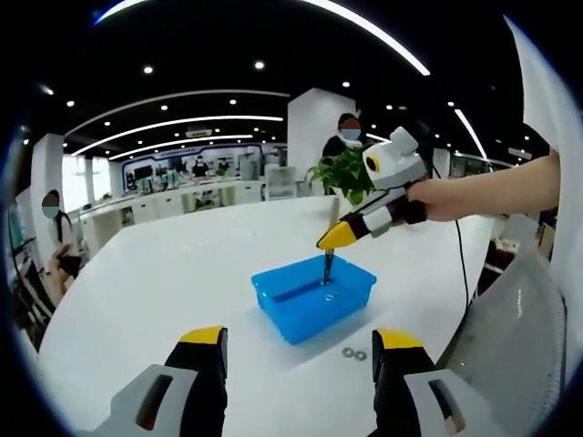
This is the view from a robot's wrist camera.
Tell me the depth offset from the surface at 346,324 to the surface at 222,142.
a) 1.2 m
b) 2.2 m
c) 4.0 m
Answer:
c
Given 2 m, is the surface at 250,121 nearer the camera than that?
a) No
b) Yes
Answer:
a
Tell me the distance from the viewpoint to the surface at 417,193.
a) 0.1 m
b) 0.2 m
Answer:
b
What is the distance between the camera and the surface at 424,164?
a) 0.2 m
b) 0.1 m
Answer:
a
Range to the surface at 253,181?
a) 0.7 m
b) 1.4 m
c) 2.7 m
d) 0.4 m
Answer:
c
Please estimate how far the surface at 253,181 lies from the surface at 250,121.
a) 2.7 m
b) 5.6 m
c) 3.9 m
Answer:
a
